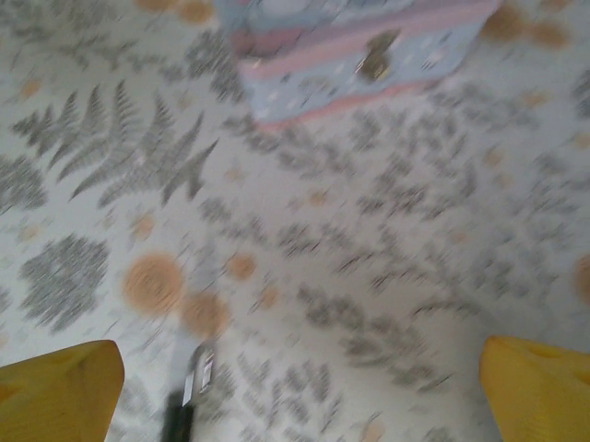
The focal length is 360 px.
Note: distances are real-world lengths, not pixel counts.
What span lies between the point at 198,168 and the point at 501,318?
8.90 inches

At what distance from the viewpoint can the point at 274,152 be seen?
0.859 feet

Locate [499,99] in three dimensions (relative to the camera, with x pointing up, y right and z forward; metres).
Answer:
(0.093, 0.155, 0.274)

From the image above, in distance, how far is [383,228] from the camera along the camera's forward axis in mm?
244

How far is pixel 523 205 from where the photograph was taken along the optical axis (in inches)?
9.76

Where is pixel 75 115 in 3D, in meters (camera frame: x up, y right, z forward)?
(0.081, -0.171, 0.273)

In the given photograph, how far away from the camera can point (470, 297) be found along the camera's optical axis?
0.229 m

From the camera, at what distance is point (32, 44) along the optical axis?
294 millimetres

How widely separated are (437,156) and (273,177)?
120mm

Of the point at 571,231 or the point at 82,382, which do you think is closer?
the point at 82,382

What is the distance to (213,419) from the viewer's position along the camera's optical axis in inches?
8.22

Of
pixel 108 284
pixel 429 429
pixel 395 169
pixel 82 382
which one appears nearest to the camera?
pixel 82 382

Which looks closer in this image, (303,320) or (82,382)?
(82,382)

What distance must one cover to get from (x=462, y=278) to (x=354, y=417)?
110mm

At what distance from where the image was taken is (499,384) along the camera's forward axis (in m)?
0.087

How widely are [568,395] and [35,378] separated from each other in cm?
10.3

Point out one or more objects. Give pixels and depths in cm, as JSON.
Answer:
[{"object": "tin box", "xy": [304, 55], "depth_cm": 20.3}]

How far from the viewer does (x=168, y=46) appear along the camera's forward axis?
0.959 ft
